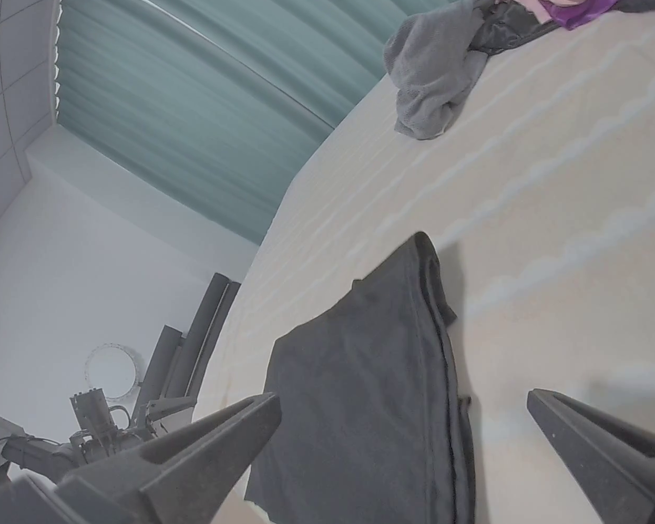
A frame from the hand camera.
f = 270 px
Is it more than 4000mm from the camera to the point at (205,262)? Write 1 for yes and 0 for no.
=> 0
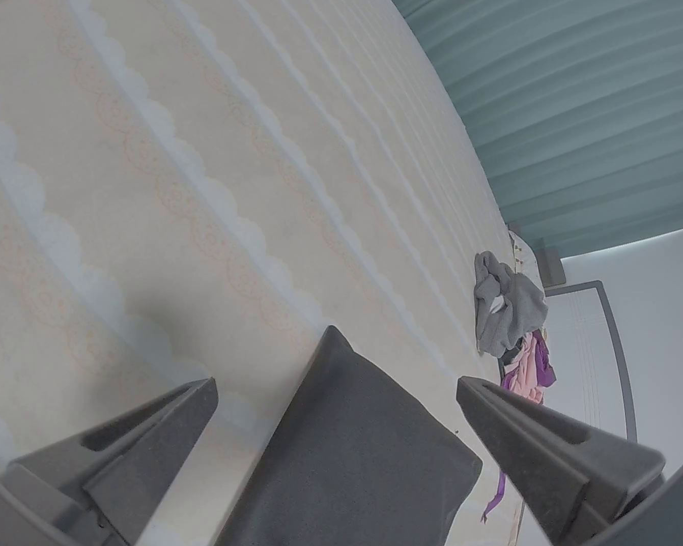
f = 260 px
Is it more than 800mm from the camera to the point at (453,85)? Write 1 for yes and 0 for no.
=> 1
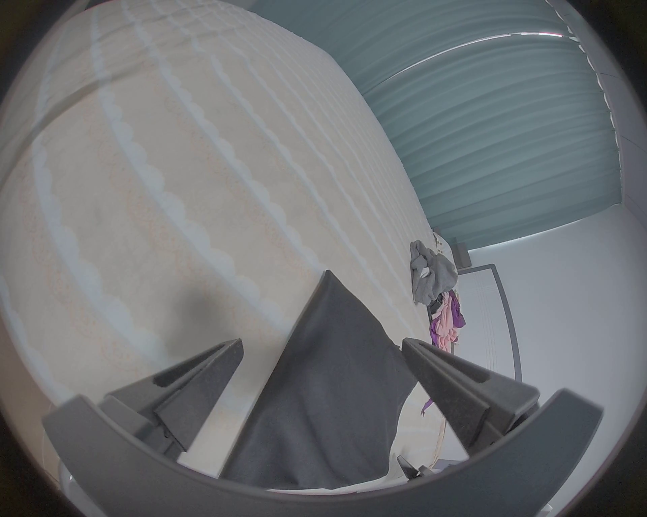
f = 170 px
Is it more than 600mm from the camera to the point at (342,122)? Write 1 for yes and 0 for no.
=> 0
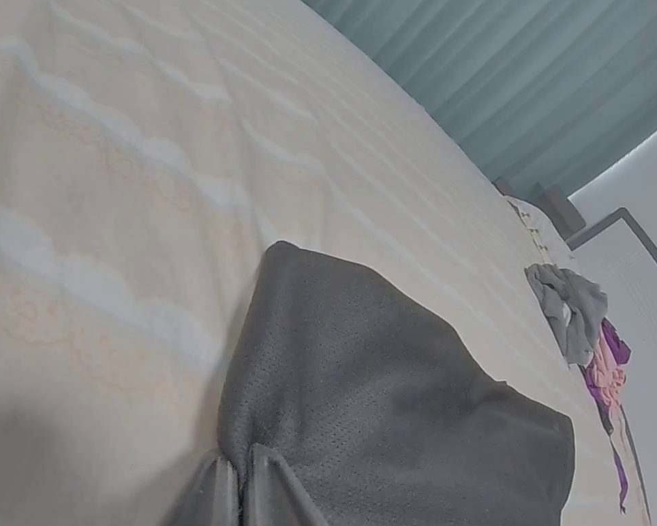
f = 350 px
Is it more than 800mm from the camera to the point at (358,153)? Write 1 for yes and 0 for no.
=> 0
